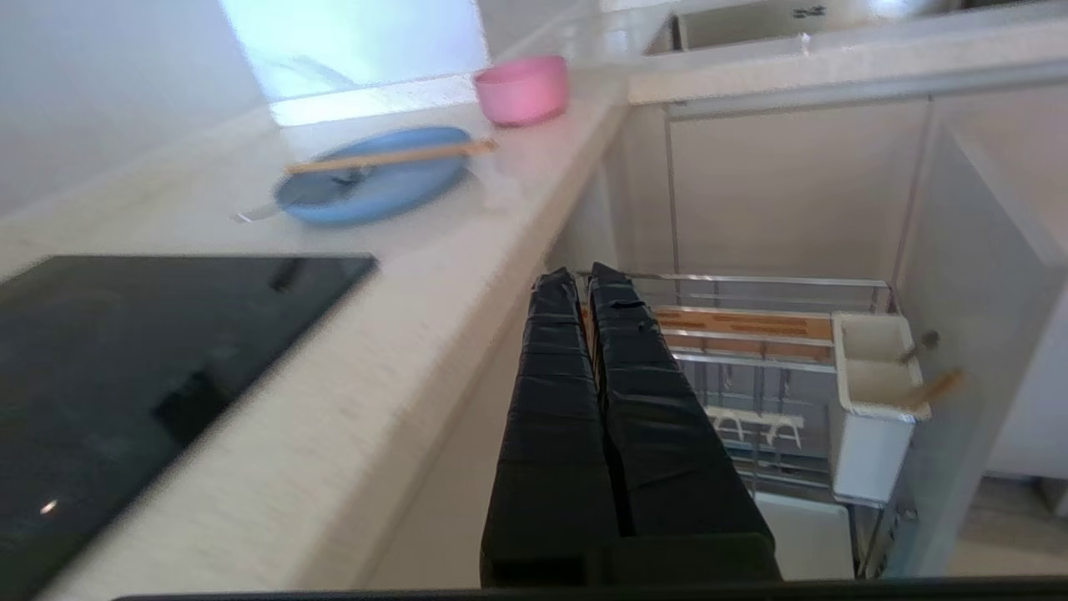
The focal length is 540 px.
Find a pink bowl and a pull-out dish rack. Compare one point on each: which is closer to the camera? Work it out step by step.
Pink bowl: pixel (522, 88), depth: about 61.3 cm
Pull-out dish rack: pixel (750, 283), depth: about 87.3 cm
Depths: 61.3 < 87.3
Closer: pink bowl
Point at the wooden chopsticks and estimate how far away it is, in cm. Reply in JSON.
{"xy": [391, 157], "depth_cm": 53.7}
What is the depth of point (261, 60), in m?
0.892
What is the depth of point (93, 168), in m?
0.699
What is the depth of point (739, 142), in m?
0.742
